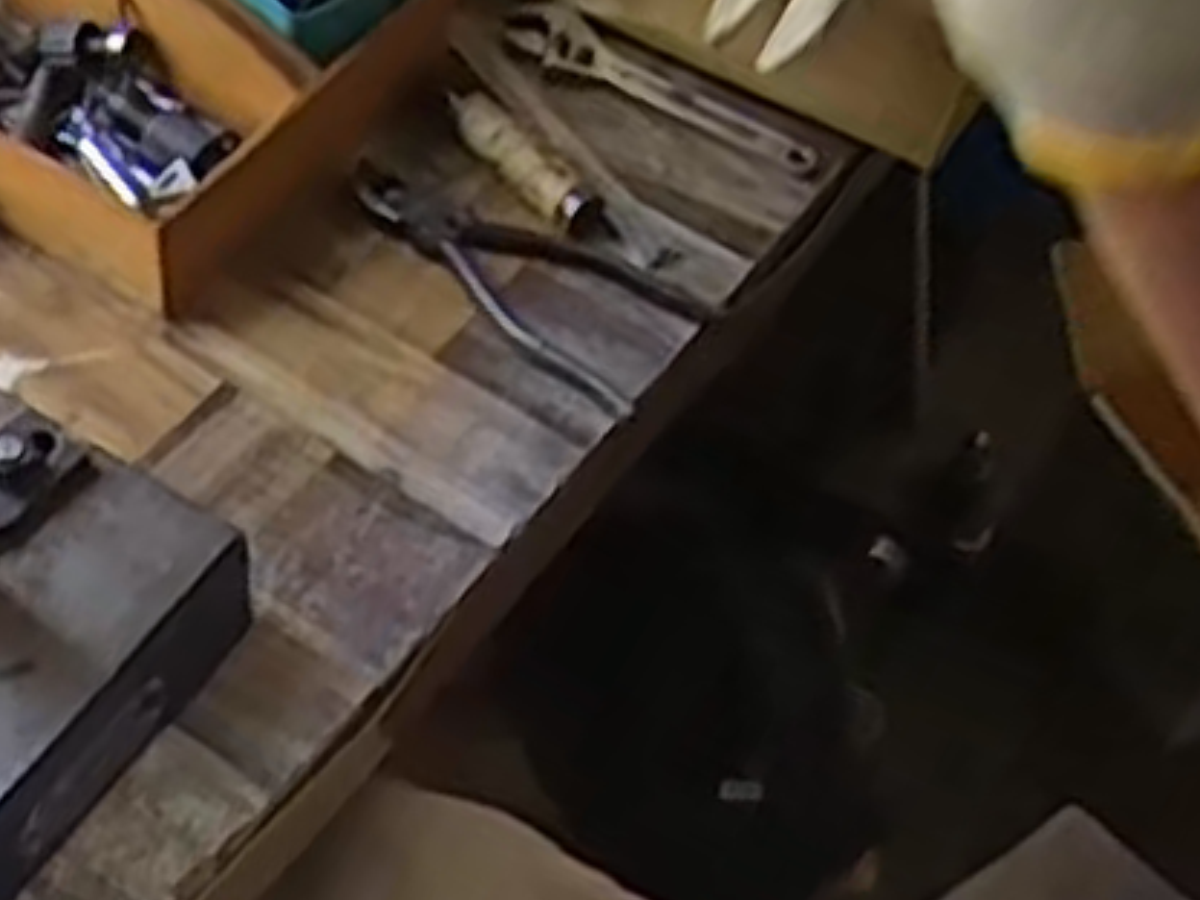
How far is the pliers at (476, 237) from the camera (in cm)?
67.4
